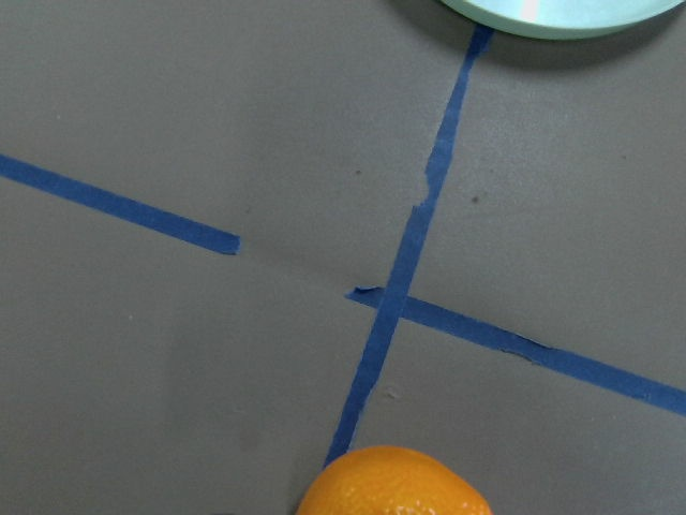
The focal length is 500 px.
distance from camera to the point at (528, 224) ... 8.7 inches
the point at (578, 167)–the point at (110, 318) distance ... 8.6 inches
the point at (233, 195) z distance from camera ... 8.8 inches
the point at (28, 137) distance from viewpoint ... 9.1 inches
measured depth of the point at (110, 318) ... 8.3 inches
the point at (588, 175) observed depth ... 9.0 inches
